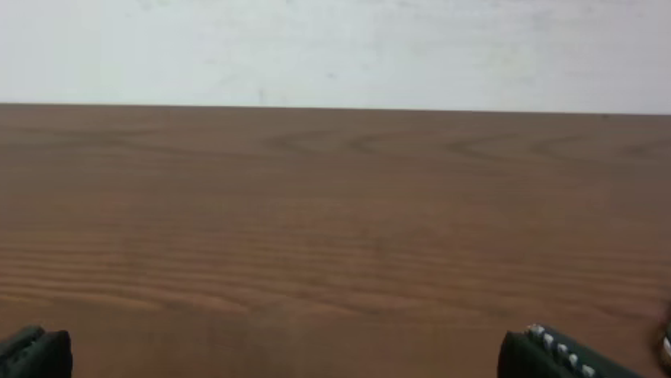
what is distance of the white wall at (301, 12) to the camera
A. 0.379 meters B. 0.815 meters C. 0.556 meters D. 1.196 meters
C
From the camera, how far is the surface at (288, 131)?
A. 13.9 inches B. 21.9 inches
B
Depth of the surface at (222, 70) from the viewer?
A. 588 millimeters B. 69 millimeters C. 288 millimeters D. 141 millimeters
A
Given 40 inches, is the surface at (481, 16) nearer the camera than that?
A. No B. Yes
B
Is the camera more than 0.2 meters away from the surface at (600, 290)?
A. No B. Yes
B
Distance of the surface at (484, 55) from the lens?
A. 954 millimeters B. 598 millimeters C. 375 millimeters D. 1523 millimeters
B
